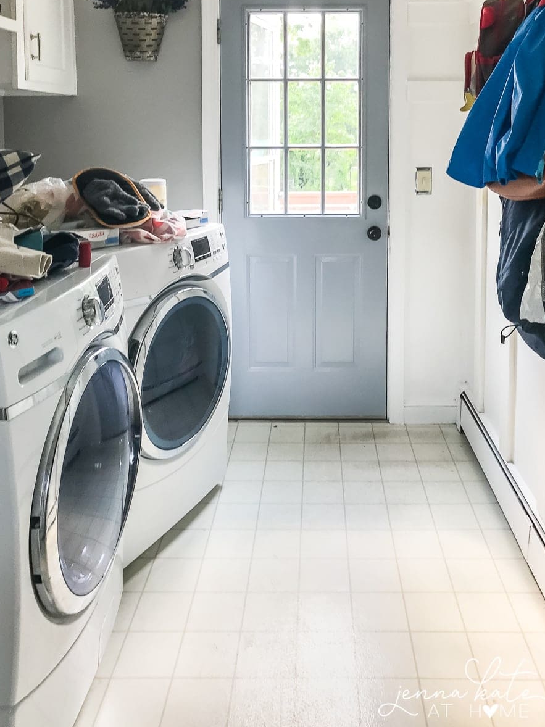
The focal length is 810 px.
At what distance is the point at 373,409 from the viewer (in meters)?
3.71

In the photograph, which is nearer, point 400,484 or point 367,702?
point 367,702

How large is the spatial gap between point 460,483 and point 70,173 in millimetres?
2100

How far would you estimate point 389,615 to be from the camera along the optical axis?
2.13 metres

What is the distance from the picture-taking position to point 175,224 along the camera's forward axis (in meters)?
2.40

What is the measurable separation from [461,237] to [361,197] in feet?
1.54

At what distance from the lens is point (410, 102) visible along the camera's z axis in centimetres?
341

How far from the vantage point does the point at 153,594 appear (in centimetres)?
226

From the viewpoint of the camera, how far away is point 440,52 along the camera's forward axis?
133 inches

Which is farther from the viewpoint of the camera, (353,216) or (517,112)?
(353,216)

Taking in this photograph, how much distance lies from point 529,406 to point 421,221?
1.35 m

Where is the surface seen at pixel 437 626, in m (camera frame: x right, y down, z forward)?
(0.42, 0.67, 2.07)

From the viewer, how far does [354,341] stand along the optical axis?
3.64 metres

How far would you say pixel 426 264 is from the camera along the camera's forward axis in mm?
3559

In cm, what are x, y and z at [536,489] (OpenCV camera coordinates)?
(75, 35, 229)

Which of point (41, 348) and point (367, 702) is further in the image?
point (367, 702)

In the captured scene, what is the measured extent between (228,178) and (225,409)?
119cm

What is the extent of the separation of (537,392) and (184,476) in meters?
1.10

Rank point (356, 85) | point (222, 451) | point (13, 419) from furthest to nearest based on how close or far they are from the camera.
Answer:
1. point (356, 85)
2. point (222, 451)
3. point (13, 419)

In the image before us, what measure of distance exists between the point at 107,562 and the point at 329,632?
644mm

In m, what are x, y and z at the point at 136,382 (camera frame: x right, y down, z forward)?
(-0.32, 0.04, 1.93)

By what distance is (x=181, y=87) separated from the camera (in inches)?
136

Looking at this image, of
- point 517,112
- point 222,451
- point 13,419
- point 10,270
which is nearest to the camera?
point 13,419
